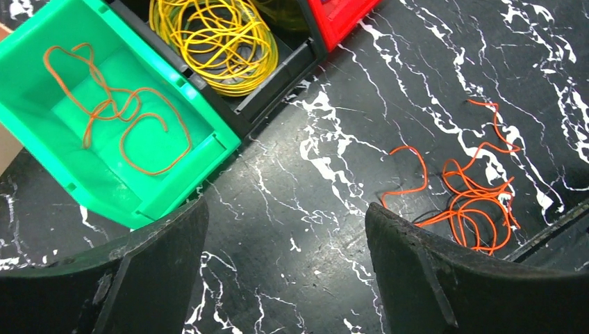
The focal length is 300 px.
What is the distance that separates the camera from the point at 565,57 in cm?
33.4

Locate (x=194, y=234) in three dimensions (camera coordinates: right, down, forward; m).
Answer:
(-0.040, 0.028, 0.128)

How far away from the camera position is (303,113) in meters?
0.316

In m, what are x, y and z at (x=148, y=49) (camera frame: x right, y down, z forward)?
(-0.111, -0.096, 0.237)

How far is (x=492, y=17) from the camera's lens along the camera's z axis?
1.103 feet

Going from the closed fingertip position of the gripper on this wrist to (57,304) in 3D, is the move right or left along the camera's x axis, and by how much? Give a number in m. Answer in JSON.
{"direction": "left", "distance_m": 0.040}

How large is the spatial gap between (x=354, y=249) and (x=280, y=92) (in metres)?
0.171

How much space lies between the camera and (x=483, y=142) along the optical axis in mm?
319

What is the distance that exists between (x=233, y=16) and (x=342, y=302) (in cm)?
30.9

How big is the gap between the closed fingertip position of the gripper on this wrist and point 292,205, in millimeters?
157

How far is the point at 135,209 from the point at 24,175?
5.44 inches

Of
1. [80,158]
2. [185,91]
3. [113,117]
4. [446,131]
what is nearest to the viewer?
[185,91]

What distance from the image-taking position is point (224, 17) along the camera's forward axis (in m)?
0.315

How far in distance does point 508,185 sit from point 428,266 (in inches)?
11.99

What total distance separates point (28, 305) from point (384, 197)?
296mm

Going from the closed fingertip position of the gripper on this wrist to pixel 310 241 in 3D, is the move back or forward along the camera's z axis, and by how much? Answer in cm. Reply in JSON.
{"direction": "forward", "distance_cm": 15.3}

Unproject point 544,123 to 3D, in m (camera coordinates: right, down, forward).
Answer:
(0.280, -0.051, 0.324)

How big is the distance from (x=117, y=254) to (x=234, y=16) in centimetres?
28.8

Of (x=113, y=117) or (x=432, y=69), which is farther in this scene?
(x=432, y=69)

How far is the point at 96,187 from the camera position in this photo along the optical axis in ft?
0.781

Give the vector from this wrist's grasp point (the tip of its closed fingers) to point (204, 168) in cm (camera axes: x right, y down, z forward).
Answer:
(-7.4, -1.9, 12.1)

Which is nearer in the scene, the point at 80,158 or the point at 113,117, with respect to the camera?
the point at 80,158

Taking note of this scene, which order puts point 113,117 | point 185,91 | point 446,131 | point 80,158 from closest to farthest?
point 185,91
point 80,158
point 113,117
point 446,131

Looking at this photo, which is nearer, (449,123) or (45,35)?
(45,35)

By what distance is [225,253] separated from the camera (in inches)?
11.73

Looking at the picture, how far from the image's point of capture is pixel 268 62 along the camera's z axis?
30.3 centimetres

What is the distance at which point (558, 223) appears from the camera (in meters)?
0.313
